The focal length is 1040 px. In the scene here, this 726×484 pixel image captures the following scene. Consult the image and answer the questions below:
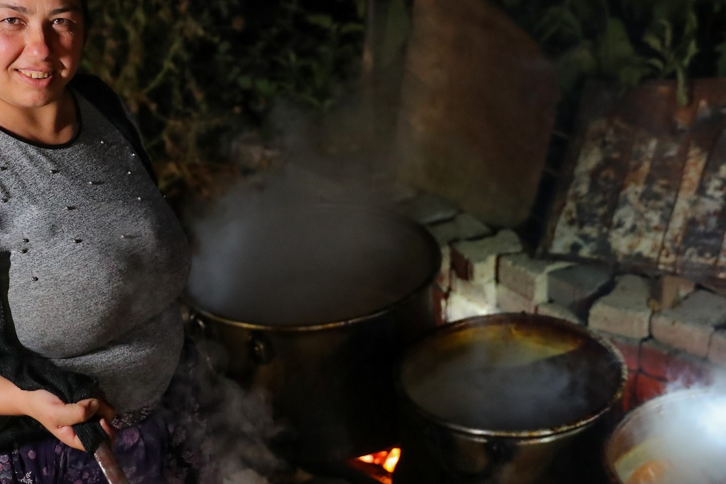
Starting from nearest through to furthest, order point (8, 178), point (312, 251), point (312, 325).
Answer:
point (8, 178), point (312, 325), point (312, 251)

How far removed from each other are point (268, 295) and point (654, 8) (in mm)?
2019

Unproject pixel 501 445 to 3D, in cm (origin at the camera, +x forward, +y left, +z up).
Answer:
(340, -45, -66)

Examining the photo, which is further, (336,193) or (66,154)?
(336,193)

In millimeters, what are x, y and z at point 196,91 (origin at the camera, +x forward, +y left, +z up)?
(5563, 889, 802)

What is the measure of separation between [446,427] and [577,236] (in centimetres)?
118

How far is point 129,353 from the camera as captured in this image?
264cm

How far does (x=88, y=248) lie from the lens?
2460 millimetres

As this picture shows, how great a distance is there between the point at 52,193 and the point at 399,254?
223 cm

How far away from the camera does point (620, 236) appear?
416 centimetres

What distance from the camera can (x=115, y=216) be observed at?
2.55 metres

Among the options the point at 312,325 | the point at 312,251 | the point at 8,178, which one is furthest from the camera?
the point at 312,251

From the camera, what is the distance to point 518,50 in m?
4.47

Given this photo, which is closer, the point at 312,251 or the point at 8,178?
the point at 8,178

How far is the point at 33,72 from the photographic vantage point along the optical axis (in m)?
2.33

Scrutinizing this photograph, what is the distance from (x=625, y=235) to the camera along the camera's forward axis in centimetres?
415

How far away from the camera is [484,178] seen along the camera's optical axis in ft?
15.3

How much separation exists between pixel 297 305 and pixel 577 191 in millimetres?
1274

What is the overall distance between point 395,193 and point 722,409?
1.93 metres

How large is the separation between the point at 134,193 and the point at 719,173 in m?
2.40

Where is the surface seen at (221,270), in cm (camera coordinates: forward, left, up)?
(455, 62, -12)

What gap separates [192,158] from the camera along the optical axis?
18.4ft

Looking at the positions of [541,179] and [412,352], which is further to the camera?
[541,179]
